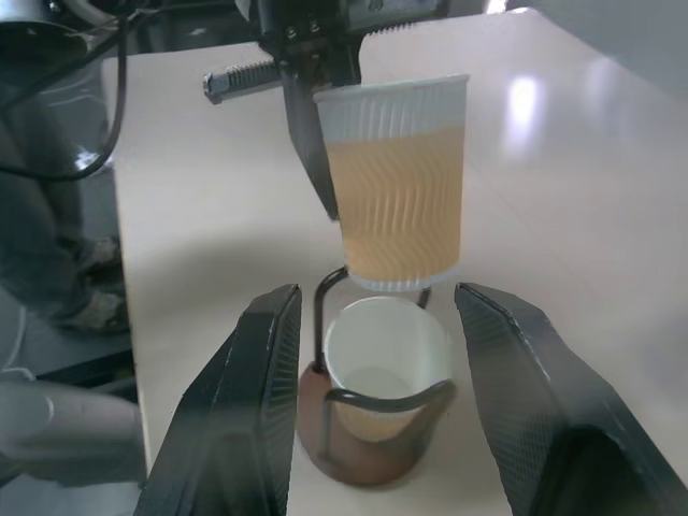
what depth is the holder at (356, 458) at The depth is 28.9 centimetres.
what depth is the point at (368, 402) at The depth is 21.5 centimetres.
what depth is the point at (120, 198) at The depth is 45.2 centimetres.
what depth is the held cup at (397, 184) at The depth is 18.0 centimetres.
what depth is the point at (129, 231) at The depth is 42.3 centimetres.
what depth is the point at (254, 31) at The depth is 18.1 centimetres.
